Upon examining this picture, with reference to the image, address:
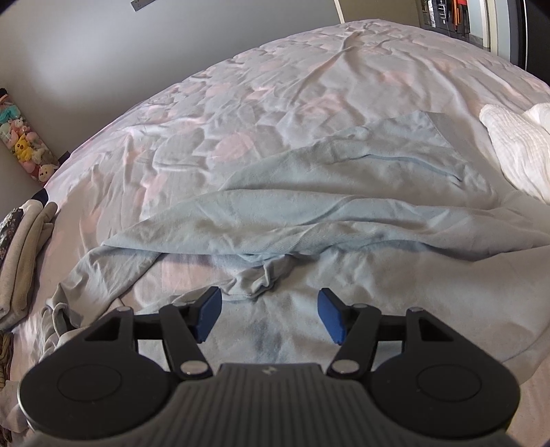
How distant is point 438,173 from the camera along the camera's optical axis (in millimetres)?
220

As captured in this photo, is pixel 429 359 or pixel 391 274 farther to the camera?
pixel 391 274

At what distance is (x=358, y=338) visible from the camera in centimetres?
7.3

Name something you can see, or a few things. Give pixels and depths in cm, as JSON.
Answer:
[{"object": "pale blue shirt", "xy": [343, 206], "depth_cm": 19.9}, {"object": "grey wall", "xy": [137, 44], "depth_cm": 121.2}, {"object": "bed", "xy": [309, 86], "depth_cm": 41.3}]

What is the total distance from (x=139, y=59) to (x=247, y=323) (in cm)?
187.2

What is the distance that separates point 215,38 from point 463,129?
167.9 cm

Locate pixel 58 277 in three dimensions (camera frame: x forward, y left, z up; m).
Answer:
(0.344, 0.385, -0.084)

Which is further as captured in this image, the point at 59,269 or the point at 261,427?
the point at 59,269

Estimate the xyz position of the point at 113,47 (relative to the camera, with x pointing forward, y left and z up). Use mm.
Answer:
(1165, 1065, 1252)

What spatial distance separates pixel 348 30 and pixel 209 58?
3.582 ft

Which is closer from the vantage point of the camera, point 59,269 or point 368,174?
point 368,174

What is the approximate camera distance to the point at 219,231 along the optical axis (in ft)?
0.78

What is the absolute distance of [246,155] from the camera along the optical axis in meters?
0.34

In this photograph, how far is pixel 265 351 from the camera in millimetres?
176

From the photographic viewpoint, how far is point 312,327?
0.579ft

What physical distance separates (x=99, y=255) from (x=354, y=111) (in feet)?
1.36

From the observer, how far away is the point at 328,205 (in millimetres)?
205

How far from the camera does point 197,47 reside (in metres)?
1.34
